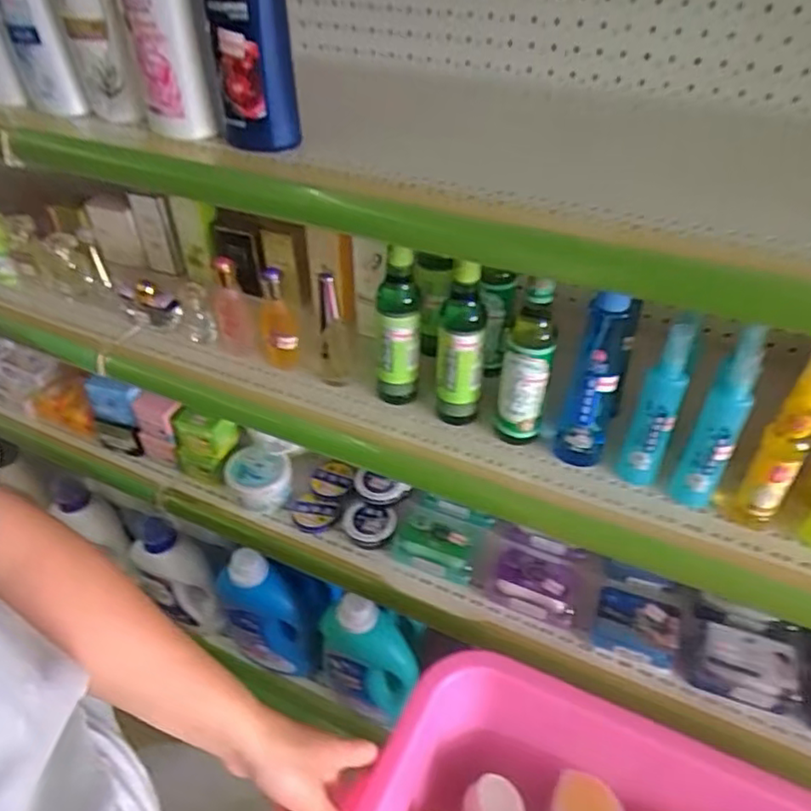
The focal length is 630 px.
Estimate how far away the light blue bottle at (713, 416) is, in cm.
57.9
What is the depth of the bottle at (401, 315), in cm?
69.2
